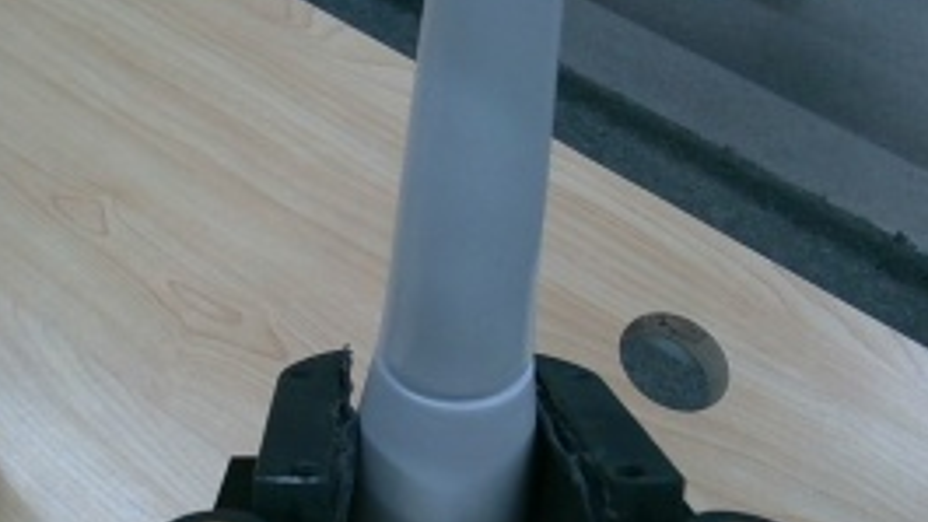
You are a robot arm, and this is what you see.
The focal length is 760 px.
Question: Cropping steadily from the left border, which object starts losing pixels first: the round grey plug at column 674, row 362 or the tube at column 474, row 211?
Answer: The tube

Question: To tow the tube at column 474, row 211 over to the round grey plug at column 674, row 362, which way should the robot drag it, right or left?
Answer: Right

